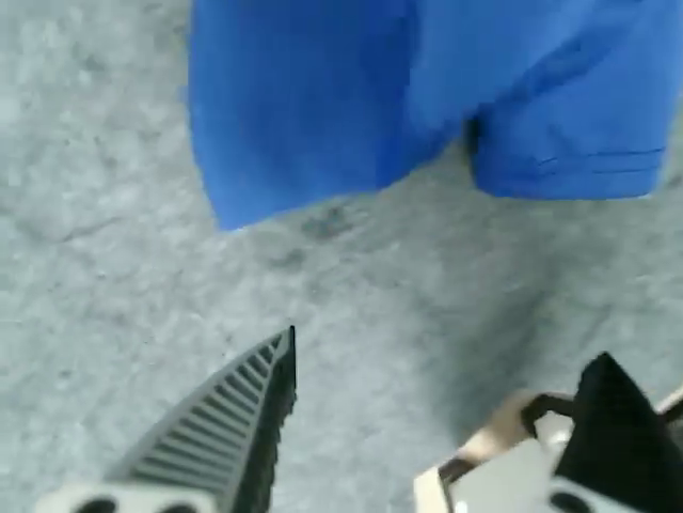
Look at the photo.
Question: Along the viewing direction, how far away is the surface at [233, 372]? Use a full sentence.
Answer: The distance between the lens and the surface at [233, 372] is 105 mm.

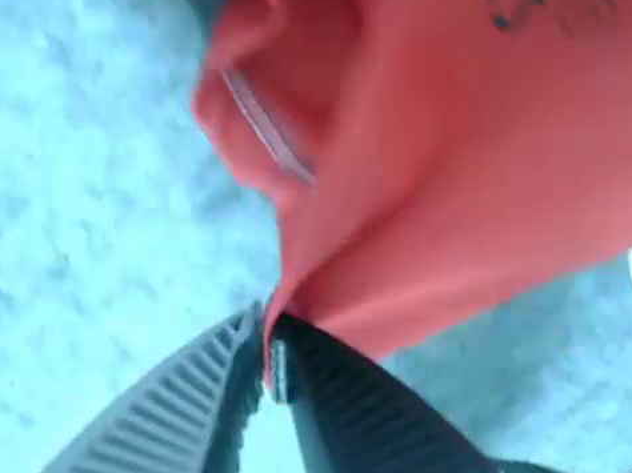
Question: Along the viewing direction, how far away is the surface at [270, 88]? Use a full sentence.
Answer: The distance between the lens and the surface at [270, 88] is 142 mm.

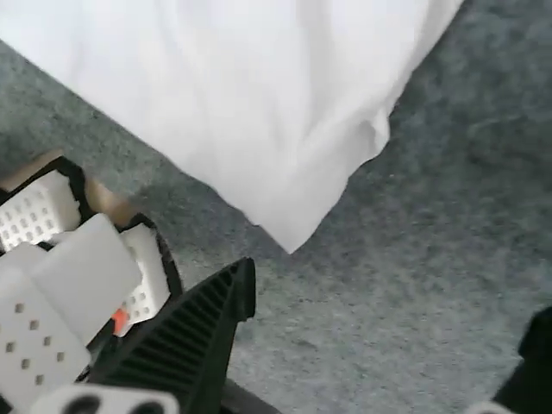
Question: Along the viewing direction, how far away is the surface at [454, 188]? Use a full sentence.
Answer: The distance between the lens and the surface at [454, 188] is 160 mm.

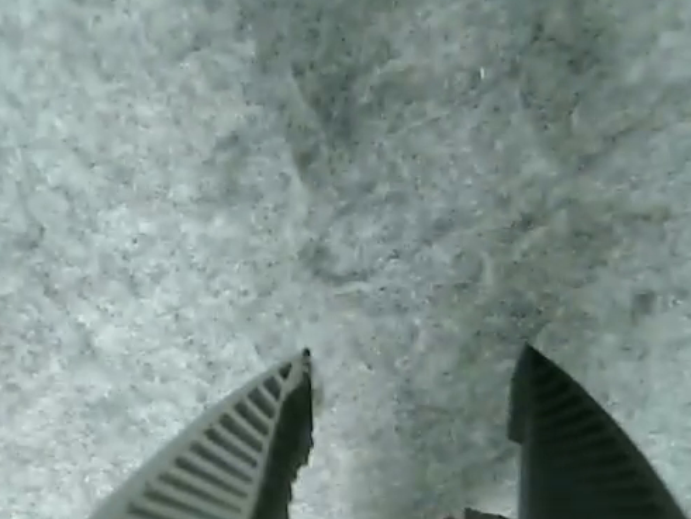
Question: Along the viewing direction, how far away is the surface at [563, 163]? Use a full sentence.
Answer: The distance between the lens and the surface at [563, 163] is 158 mm.

